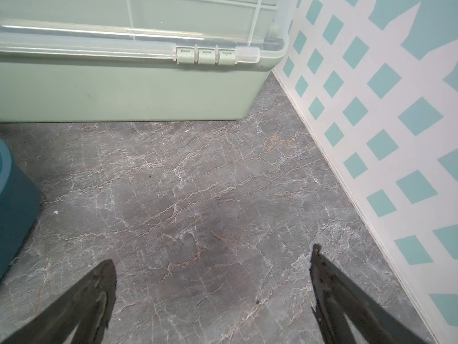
Left of the end effector or right of it, where's the teal storage box @ [3, 218]? I'm going with left.
What is the remaining forward travel for the fingers to reach the teal storage box @ [3, 218]? I need it in millimeters. 55mm from the fingertips.
